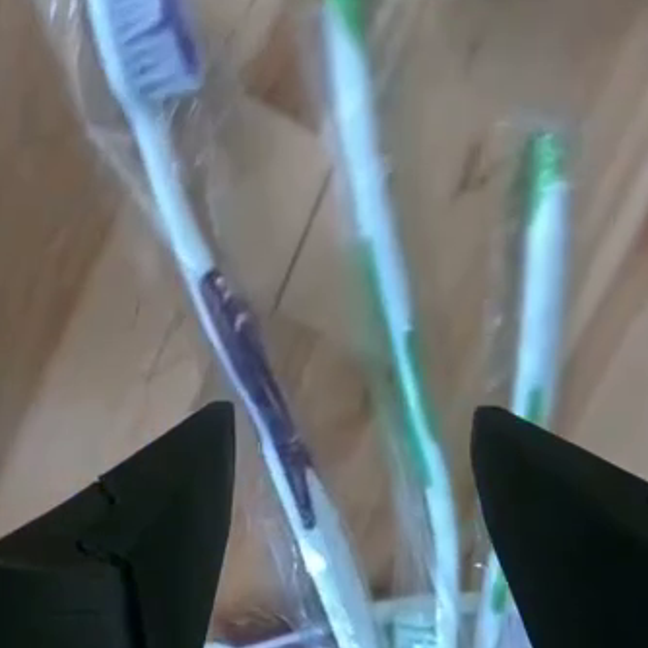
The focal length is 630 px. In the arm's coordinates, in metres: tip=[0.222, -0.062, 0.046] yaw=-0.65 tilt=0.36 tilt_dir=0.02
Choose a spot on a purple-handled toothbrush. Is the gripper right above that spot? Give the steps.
Purple-handled toothbrush: pixel (214, 309)
Going straight down, the gripper lands at: (286, 389)
Offset right in the image ≈ -0.017 m
Offset up in the image ≈ 0.020 m
Image right, in the arm's axes = (cos(yaw), sin(yaw)) = (cos(-0.65), sin(-0.65)) = (0.796, -0.605)
Image up, in the arm's axes = (-sin(yaw), cos(yaw)) = (0.605, 0.796)
Move = offset right * image right + offset up * image up = -0.017 * (0.796, -0.605) + 0.020 * (0.605, 0.796) = (-0.001, 0.026) m
New position = tip + move = (0.222, -0.062) + (-0.001, 0.026) = (0.221, -0.036) m
Length of the move = sqrt((-0.001)^2 + 0.026^2) = 0.026 m
Lined up (within 0.02 m)? 0.026 >= 0.02, so no
